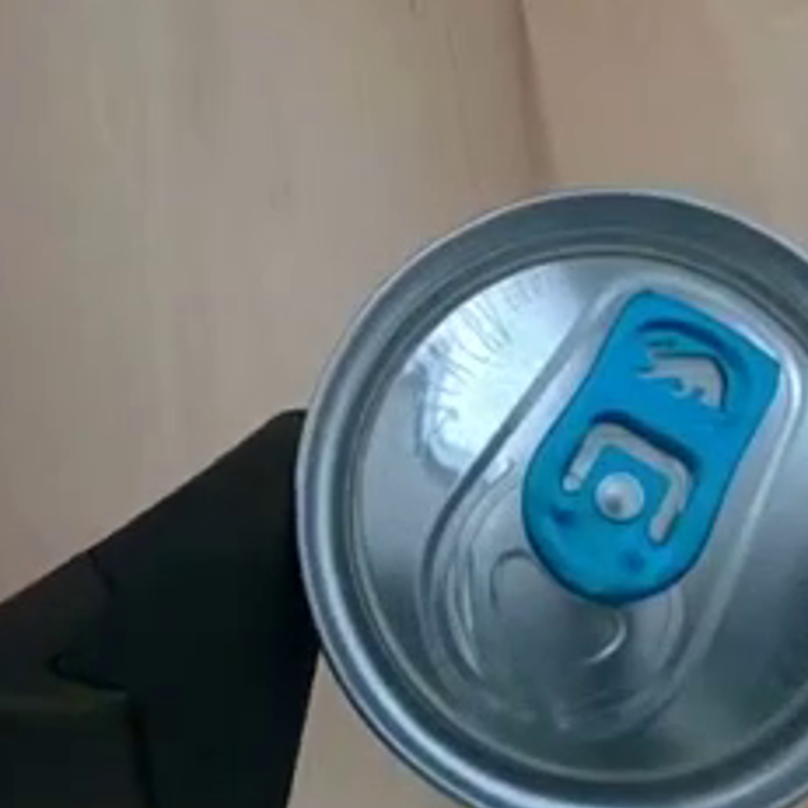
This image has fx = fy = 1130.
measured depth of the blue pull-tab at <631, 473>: 9.1cm.
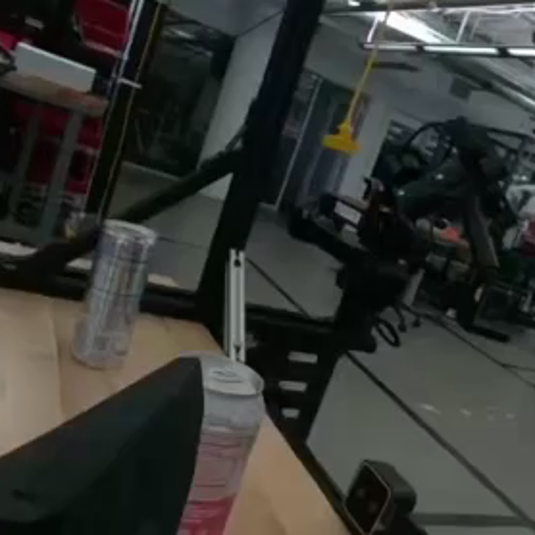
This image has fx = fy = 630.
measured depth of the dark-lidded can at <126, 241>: 58.0cm.
